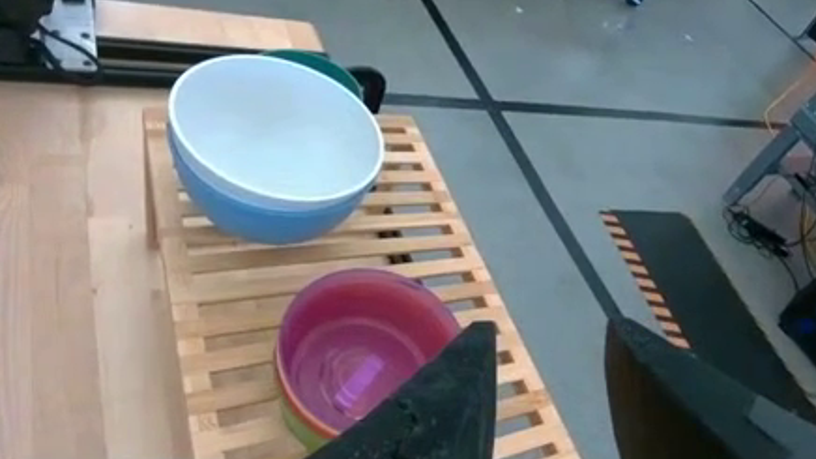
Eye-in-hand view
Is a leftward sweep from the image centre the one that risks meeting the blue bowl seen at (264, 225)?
yes
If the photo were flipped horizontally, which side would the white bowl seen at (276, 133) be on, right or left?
right
